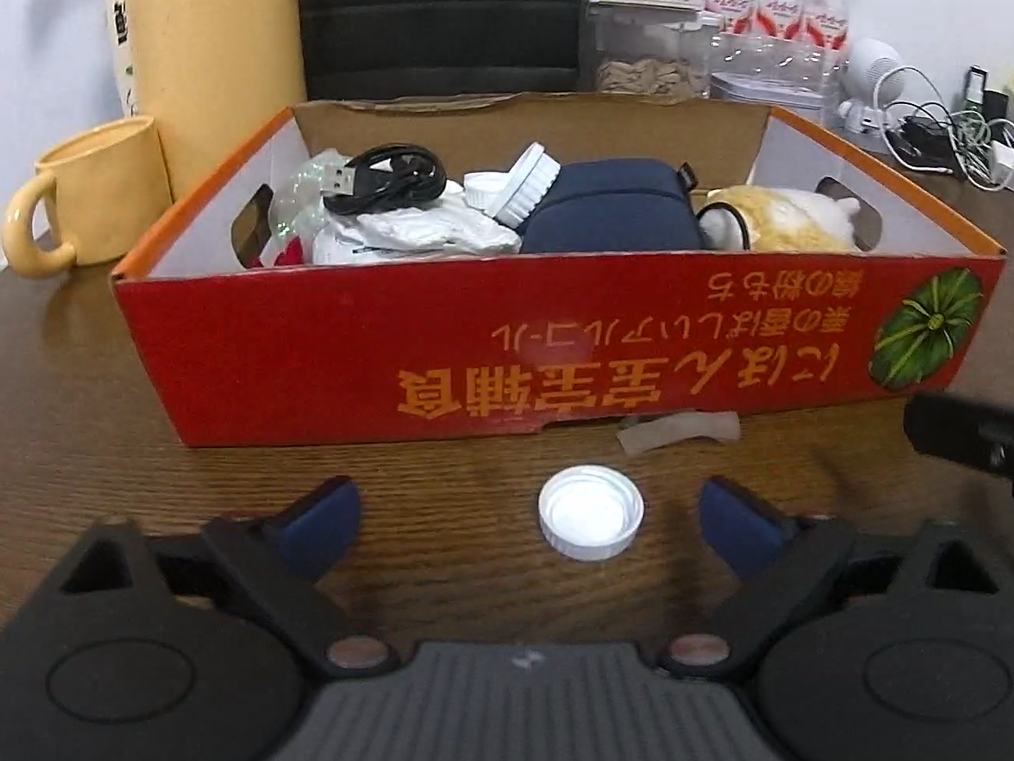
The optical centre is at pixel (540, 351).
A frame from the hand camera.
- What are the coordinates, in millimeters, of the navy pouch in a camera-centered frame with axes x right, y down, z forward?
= (28, -53, 223)
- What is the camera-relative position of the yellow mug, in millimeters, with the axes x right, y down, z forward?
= (-274, -95, 292)
